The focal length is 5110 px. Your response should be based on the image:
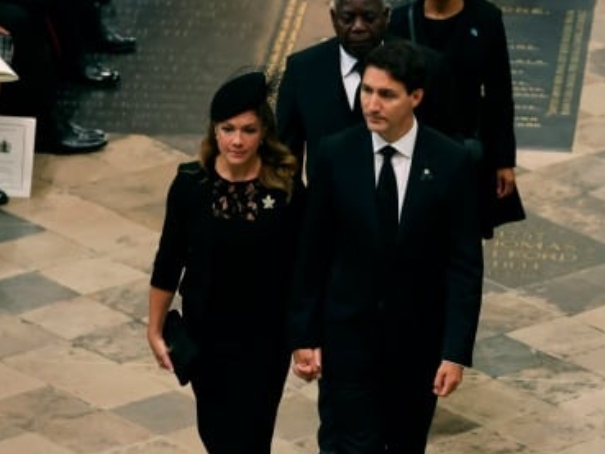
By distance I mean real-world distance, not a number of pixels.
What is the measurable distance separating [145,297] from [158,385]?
1662mm

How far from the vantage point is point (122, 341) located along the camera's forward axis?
24.0 metres

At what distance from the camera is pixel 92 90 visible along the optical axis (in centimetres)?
2927

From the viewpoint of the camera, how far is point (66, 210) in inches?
1047

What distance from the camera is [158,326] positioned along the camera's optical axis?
18.8 metres

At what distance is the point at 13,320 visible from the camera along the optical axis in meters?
24.4

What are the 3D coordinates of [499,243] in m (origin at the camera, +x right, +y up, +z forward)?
(0.99, -0.08, 25.81)

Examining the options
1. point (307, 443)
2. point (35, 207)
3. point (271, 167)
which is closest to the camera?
point (271, 167)

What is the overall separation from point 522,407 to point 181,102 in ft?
21.4

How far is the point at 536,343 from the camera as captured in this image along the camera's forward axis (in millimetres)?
23872

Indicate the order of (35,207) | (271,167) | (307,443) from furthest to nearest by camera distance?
1. (35,207)
2. (307,443)
3. (271,167)

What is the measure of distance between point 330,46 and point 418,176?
1967 mm

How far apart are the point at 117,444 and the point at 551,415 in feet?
6.43

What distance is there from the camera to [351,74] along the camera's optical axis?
20.2 m

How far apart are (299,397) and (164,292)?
4345 mm

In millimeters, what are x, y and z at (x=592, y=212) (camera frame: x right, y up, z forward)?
(1502, 76, 26447)

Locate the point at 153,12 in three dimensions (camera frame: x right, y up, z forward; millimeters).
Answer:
(-908, 1307, 31141)

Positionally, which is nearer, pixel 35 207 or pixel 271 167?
pixel 271 167

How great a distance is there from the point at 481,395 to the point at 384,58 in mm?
5069

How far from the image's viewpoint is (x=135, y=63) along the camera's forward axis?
29.9m

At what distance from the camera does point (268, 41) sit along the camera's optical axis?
30.3 meters

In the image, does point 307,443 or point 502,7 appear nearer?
point 307,443

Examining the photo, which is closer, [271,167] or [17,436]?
[271,167]
